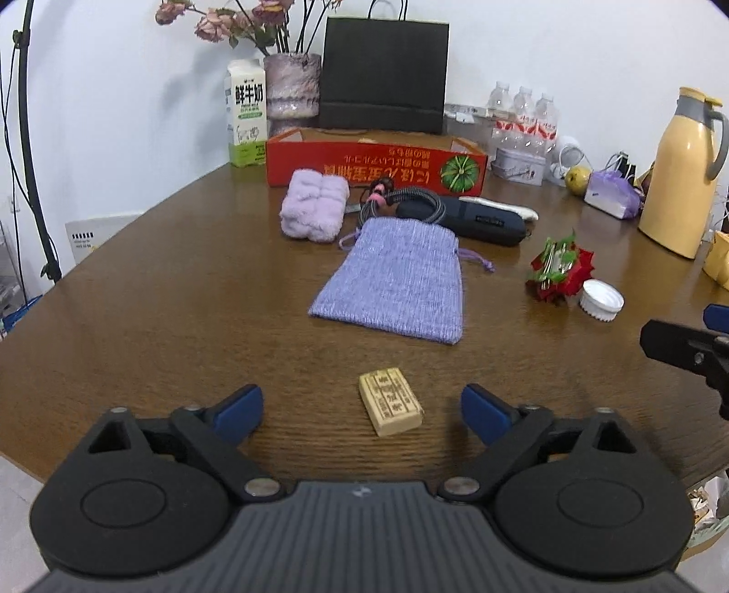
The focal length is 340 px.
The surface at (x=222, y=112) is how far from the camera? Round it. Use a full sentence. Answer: In this image, the depth of the surface at (x=222, y=112) is roughly 71 cm.
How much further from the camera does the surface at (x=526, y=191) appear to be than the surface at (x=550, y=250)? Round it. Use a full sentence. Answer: Behind the surface at (x=550, y=250), at a greater camera distance, sits the surface at (x=526, y=191), by 33 cm.
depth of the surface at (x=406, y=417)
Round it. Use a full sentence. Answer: The surface at (x=406, y=417) sits 15 cm from the camera.
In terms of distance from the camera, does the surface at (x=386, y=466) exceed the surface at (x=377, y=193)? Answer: Nope
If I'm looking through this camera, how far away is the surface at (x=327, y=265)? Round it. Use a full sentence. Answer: Looking through the camera, the surface at (x=327, y=265) is about 28 cm away.
